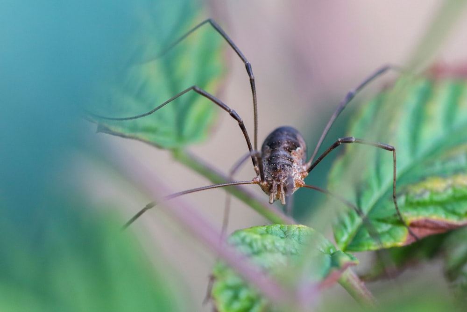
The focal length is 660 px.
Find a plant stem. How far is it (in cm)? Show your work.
Location: (232, 190)
Edge pixels: (173, 149), (296, 223)
Size in pixels = √((296 − 173)² + (223 − 149)²) = 144 px
Real size ≈ 1.1 cm
Distance from the camera = focal length × real size ÷ size in pixels = 660 × 1.1 ÷ 144 = 5.0 cm
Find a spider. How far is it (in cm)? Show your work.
Location: (278, 145)
Edge pixels: (94, 114), (395, 185)
Size in pixels = √((395 − 94)² + (185 − 114)²) = 309 px
Real size ≈ 2.9 cm
Distance from the camera = focal length × real size ÷ size in pixels = 660 × 2.9 ÷ 309 = 6.2 cm
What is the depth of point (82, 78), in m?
0.035
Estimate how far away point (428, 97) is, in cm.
5.7
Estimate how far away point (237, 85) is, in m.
0.081
